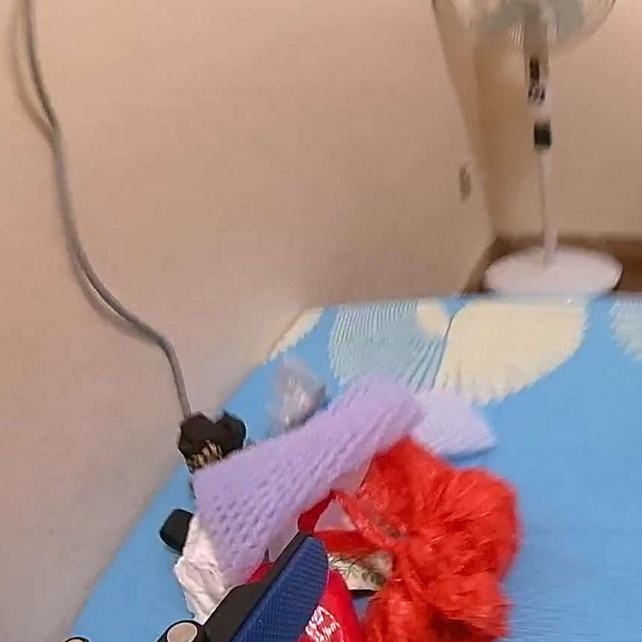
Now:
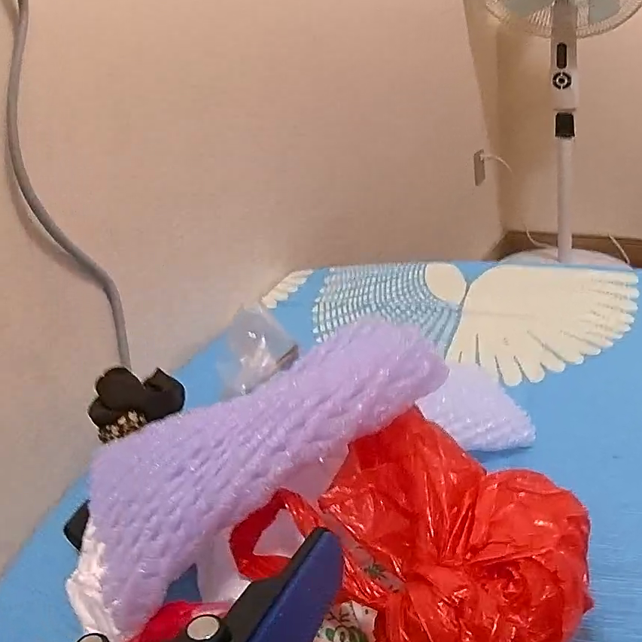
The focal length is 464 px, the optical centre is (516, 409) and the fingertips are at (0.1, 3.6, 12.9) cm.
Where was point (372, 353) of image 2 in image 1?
[382, 401]
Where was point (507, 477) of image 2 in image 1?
[463, 474]
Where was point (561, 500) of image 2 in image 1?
[496, 487]
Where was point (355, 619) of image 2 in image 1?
[379, 567]
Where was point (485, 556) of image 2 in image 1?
[450, 518]
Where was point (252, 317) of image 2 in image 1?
[290, 369]
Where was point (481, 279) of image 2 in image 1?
[460, 314]
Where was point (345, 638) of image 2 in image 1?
[373, 579]
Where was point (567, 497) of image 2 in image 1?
[501, 484]
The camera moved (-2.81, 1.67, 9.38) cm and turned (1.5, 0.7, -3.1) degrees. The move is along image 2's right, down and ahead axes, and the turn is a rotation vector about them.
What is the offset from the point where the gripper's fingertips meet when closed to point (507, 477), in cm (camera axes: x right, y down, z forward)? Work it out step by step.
Same point in image 1: (463, 474)
Lens distortion: small
Without the rotation = (463, 474) rotated by (-1.5, -0.7, 3.1) degrees = (453, 483)
Disparity in x = 453 - 507 = -54 px
Pixels from centre = 453 - 516 = -63 px
Depth = (focal length * move right - pixels from centre * move ahead) / disparity = (464 * (-2.81) - (-63) * 9.38) / (-54) = (-1303.84 - (-590.94)) / (-54) = -712.9 / (-54) = 13.2 cm
Right of the camera = (x - centre x) * depth / focal length = (507 - 516) * 13.2 / 464 = -0.3 cm
Down from the camera = (y - centre y) * depth / focal length = (477 - 409) * 13.2 / 464 = 1.9 cm
From the fingertips = (right, down, depth) - fingertips = (-0.3, 1.9, 13.2) - (0.1, 3.6, 12.9) = (-0.4, -1.7, 0.3) cm
Would closing now pinch that exact spot? maybe
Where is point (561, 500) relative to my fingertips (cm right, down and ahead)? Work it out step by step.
Same point in image 1: (496, 487)
Lens distortion: small
Without the rotation = (496, 487) rotated by (-1.5, -0.7, 3.1) degrees = (486, 498)
Disparity in x = 486 - 561 = -75 px
Pixels from centre = 486 - 516 = -30 px
Depth = (focal length * move right - pixels from centre * move ahead) / disparity = (464 * (-2.81) - (-30) * 9.38) / (-75) = (-1303.84 - (-281.4)) / (-75) = -1022.44 / (-75) = 13.6 cm
Right of the camera = (x - centre x) * depth / focal length = (561 - 516) * 13.6 / 464 = 1.3 cm
Down from the camera = (y - centre y) * depth / focal length = (500 - 409) * 13.6 / 464 = 2.7 cm
From the fingertips = (right, down, depth) - fingertips = (1.3, 2.7, 13.6) - (0.1, 3.6, 12.9) = (1.2, -0.9, 0.7) cm
Would closing now pinch that exact spot? maybe
